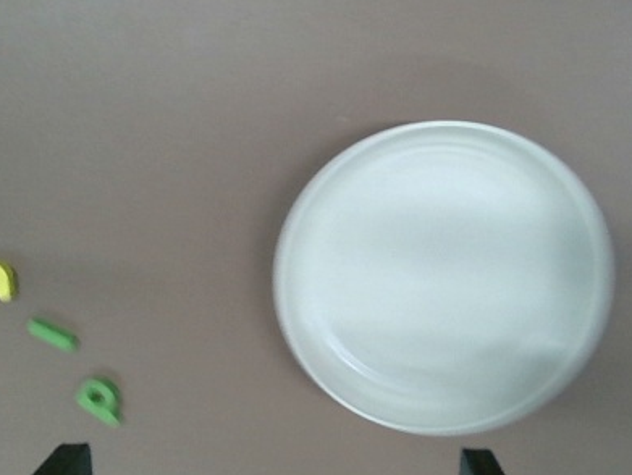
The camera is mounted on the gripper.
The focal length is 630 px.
Query: Is the camera more than 30 cm away from the point at 157,290? Reply YES or NO.
Result: YES
Query: Camera-to-point at 10,286 range, in centimetres?
Result: 41.3 cm
Query: What's the range from the camera to the point at 574,91, in centimetres?
Result: 36.7 cm
Query: Is the point at 240,172 at less than 88 cm from the camera? Reply YES or NO.
Result: YES
Query: Distance of the point at 582,222 from camera < 20 cm? Reply YES or NO.
Result: NO
Query: i need the depth for the point at 316,4
(Unit: centimetres)
Result: 36.4 cm
Query: What's the depth of the point at 361,123 in this frame, in centimetres?
Result: 37.9 cm
